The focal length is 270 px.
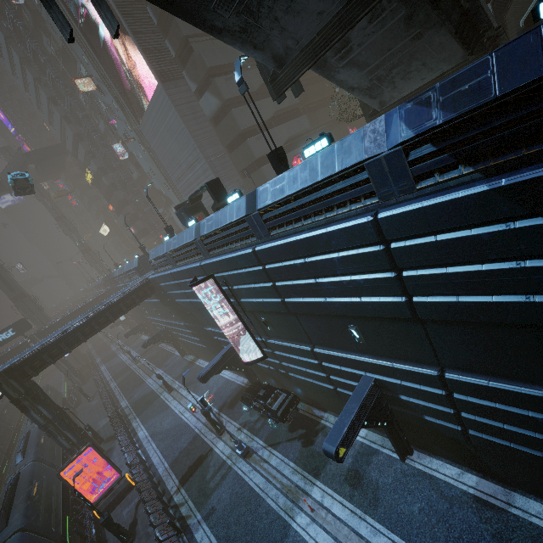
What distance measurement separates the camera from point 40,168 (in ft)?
180

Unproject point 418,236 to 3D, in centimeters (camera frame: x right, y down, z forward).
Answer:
(389, -93, 717)

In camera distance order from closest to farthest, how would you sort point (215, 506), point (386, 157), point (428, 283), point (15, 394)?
point (386, 157), point (428, 283), point (215, 506), point (15, 394)

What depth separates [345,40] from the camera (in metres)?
10.3

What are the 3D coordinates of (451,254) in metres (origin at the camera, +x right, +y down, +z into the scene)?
(4.42, -0.43, 6.66)

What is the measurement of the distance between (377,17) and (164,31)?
27328 millimetres

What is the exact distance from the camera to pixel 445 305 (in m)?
7.57

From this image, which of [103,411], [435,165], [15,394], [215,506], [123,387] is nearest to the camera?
[435,165]

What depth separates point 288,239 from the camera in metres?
10.3

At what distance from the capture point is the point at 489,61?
16.9 feet

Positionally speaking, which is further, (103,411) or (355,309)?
(103,411)

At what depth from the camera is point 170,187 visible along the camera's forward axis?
4025 cm

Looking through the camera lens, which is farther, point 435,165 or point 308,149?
point 308,149

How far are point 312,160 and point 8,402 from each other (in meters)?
66.2

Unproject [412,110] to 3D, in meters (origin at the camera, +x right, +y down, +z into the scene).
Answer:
(3.27, -3.72, 6.29)

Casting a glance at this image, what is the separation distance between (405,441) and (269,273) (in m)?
10.1

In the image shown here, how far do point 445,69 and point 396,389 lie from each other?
1414cm

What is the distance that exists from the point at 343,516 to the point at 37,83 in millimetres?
65270

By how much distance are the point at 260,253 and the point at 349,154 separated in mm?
5690

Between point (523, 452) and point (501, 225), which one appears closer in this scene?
point (501, 225)

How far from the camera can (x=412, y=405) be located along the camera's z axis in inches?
436

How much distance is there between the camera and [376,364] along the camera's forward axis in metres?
11.1

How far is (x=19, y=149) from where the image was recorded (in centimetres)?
4825
